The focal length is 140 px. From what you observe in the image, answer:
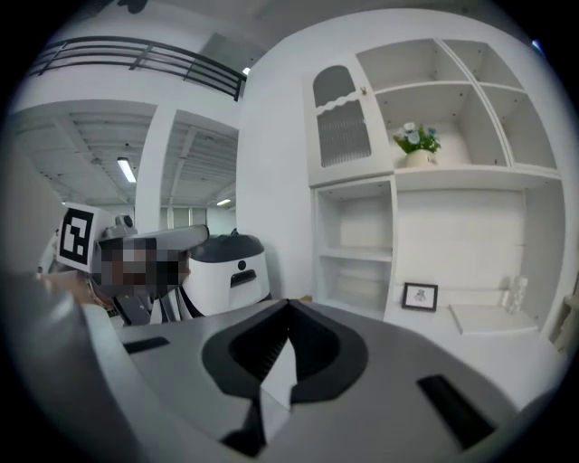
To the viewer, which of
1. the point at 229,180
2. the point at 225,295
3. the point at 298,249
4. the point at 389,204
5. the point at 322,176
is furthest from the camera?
the point at 229,180

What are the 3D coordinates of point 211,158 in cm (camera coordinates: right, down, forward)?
(-156.9, -144.1, 224.6)

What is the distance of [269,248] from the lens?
1089 millimetres

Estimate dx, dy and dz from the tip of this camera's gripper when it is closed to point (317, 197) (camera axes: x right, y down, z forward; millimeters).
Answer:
(103, -187, 401)

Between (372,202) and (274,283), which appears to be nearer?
(372,202)

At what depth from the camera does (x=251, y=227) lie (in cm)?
124.5

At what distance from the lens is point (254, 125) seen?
116.5 cm

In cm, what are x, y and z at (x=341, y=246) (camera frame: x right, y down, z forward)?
(26.3, 7.3, 69.7)

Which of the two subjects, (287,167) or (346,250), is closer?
(346,250)

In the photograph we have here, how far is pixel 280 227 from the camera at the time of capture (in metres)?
0.984

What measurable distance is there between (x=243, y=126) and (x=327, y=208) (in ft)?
5.060

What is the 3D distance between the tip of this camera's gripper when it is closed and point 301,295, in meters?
0.878

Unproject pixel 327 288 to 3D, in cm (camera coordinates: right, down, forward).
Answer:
(15.9, 25.5, 58.3)

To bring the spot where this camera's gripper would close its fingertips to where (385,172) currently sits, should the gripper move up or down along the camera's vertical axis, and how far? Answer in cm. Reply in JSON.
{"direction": "up", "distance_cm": 22.9}

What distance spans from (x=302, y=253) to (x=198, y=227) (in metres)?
0.752

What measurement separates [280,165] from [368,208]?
69.3cm

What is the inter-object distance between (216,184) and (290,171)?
352.8cm

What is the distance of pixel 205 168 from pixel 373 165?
3327 mm

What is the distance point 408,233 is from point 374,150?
392mm

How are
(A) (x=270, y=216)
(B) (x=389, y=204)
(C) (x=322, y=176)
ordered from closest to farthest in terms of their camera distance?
1. (C) (x=322, y=176)
2. (B) (x=389, y=204)
3. (A) (x=270, y=216)

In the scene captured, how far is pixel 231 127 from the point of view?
1325 mm

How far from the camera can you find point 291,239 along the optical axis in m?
0.925

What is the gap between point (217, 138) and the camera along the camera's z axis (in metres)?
1.725

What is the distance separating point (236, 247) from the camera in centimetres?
69.0

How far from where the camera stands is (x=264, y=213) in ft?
3.612

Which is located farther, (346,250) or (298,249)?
(298,249)

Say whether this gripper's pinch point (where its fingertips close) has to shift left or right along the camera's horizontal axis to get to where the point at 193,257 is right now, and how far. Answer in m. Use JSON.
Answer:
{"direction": "left", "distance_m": 0.464}
